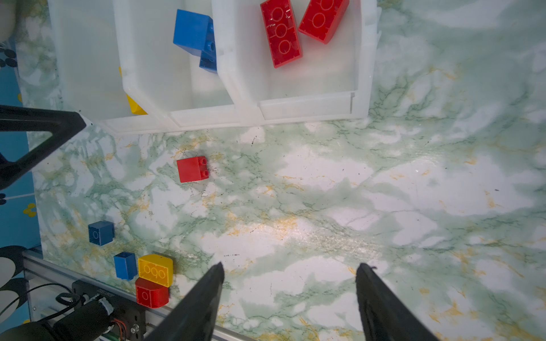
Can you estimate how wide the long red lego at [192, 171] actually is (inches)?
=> 1.7 inches
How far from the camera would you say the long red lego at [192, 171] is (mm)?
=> 270 millimeters
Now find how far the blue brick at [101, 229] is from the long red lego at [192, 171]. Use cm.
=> 23.2 centimeters
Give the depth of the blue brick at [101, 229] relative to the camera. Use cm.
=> 34.1 centimeters
